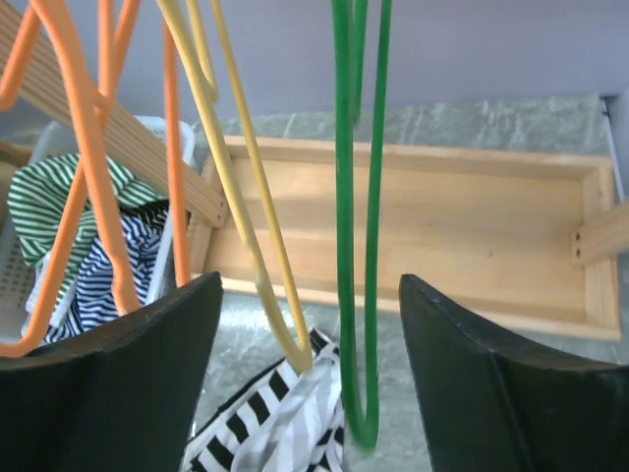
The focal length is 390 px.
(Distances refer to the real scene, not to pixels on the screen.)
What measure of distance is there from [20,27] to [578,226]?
634 millimetres

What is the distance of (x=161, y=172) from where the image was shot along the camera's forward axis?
44.1 cm

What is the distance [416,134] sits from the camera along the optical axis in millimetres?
614

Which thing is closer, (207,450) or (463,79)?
(207,450)

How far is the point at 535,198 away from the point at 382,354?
0.311m

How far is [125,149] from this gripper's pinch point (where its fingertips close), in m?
0.314

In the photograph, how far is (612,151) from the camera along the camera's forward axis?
55.9 cm

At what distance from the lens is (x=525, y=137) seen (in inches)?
23.00

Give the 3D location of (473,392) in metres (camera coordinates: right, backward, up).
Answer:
(0.031, -0.077, -0.032)

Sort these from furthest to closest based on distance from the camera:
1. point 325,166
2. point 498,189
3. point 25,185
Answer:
point 325,166 → point 498,189 → point 25,185

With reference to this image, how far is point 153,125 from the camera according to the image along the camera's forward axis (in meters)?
0.576

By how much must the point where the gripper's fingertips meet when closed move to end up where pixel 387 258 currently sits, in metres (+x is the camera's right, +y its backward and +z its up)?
(0.100, -0.409, -0.016)

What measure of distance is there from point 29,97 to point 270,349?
0.406m

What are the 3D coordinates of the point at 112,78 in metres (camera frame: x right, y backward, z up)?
(-0.152, -0.277, 0.113)

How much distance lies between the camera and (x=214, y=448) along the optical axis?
49.7 centimetres

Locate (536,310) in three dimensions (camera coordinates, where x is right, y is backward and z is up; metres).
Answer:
(0.284, -0.508, -0.101)

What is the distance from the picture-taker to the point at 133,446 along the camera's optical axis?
8.3 cm

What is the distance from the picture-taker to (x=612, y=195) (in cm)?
49.1

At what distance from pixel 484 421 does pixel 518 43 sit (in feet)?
1.855

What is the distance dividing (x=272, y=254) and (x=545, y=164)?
40.5 cm

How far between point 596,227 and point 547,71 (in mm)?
243

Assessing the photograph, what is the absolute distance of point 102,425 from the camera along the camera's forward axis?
72mm

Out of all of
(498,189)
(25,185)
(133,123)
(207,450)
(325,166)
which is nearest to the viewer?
(133,123)

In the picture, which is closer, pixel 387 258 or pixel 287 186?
pixel 387 258

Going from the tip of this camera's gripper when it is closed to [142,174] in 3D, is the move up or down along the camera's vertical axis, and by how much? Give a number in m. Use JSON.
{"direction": "up", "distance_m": 0.083}

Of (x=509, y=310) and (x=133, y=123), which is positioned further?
(x=509, y=310)

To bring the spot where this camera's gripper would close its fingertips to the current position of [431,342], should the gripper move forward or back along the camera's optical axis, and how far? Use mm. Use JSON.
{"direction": "back", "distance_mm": 42}
